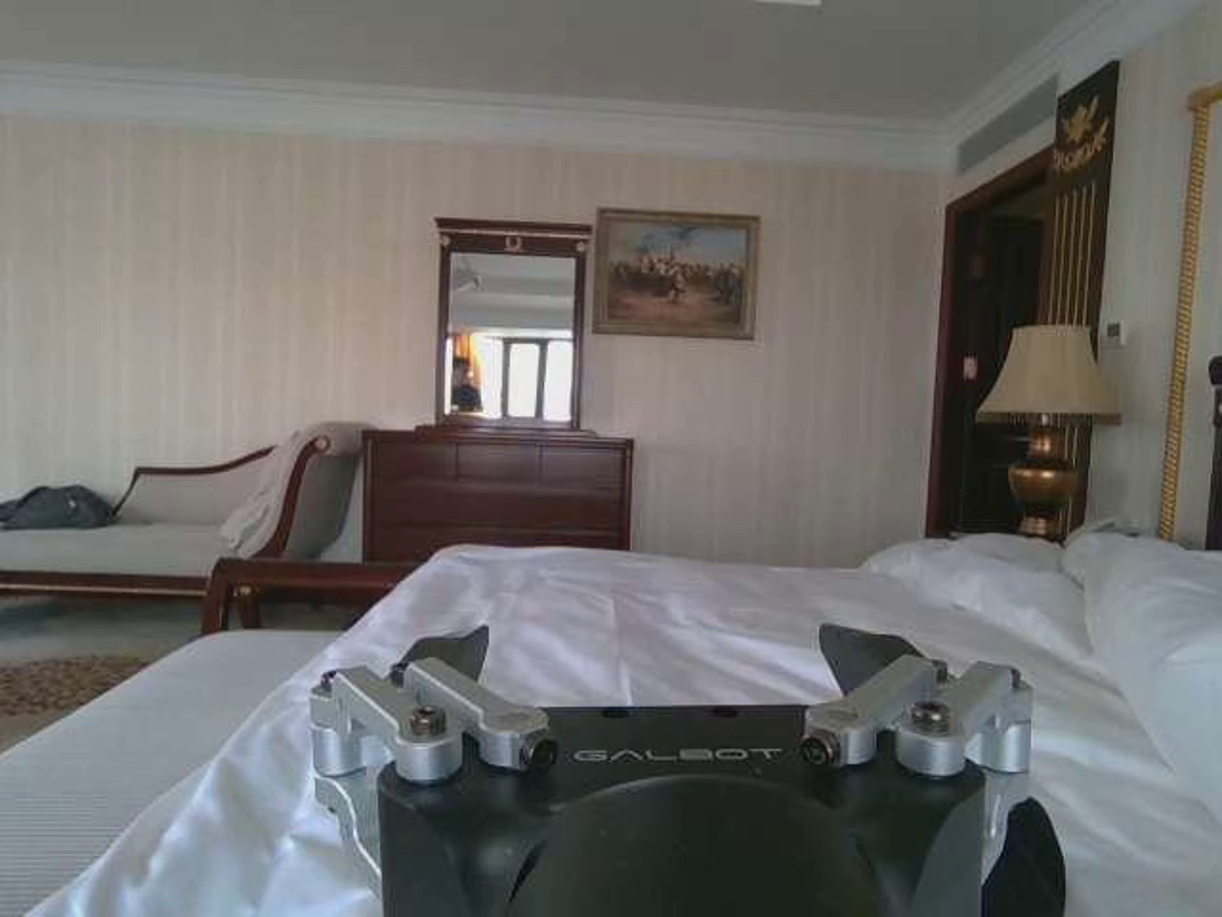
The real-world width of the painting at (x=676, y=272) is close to 0.78 m.
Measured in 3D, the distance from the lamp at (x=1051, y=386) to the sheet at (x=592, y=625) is 2.01 m.
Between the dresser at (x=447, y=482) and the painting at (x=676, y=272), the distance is 1.52 m.
